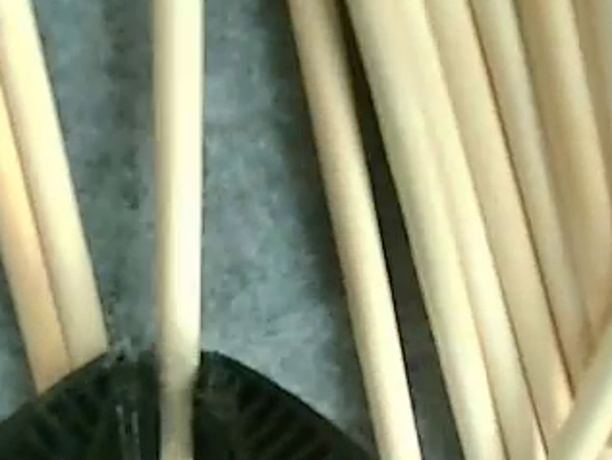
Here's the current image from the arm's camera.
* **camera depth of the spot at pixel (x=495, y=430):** 13 cm
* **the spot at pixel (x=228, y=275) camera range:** 12 cm
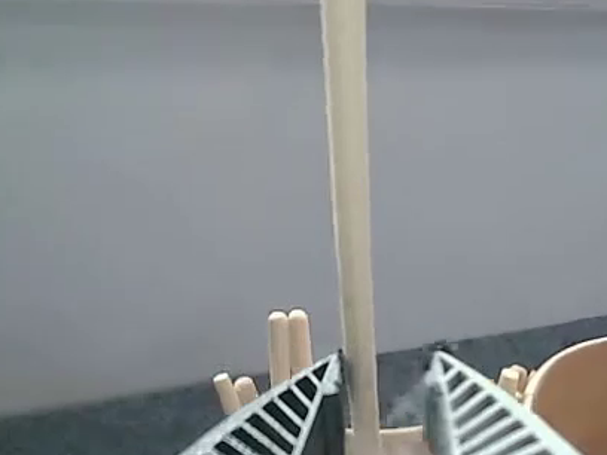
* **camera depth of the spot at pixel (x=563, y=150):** 43 cm
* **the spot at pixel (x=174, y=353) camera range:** 43 cm
